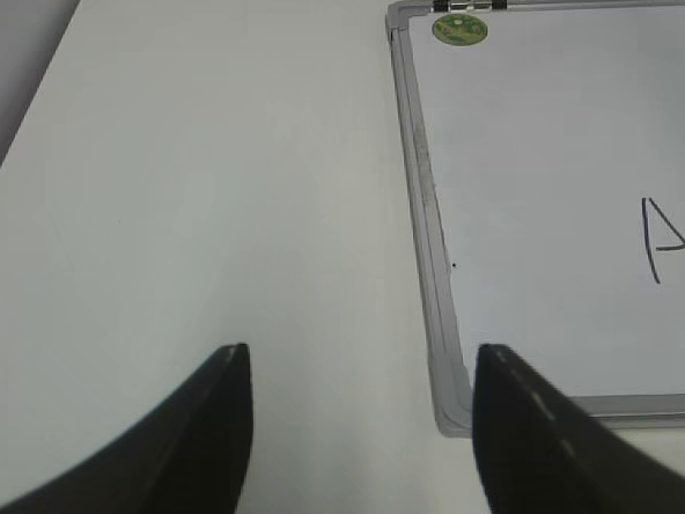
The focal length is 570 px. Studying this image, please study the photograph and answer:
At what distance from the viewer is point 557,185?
44.6 cm

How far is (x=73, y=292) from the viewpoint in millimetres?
409

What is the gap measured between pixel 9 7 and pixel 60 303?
0.335m

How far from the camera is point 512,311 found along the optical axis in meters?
0.383

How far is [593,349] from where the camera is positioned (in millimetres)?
367

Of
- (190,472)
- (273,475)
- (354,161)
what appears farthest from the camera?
(354,161)

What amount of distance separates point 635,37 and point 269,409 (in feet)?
1.615

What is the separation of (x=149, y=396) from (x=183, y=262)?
4.01 inches

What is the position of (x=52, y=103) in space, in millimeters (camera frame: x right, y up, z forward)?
(-270, 143, 530)

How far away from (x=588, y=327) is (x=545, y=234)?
0.077 meters

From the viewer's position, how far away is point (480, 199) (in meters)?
0.441

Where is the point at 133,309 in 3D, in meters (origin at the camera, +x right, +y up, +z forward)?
(-0.145, -0.036, 0.398)

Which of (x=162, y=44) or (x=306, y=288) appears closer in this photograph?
(x=306, y=288)

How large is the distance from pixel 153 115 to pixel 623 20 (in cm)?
47.1

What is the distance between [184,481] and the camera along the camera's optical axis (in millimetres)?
80

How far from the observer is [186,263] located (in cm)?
41.9

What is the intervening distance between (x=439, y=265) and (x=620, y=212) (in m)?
0.147

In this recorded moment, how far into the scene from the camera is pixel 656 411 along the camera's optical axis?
34.2 cm

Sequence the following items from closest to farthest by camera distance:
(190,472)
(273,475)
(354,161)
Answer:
(190,472)
(273,475)
(354,161)

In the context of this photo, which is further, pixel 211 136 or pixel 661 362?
pixel 211 136

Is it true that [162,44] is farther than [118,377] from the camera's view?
Yes

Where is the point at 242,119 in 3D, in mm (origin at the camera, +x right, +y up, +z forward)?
(-90, 123, 508)

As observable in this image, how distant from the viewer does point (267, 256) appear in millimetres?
421
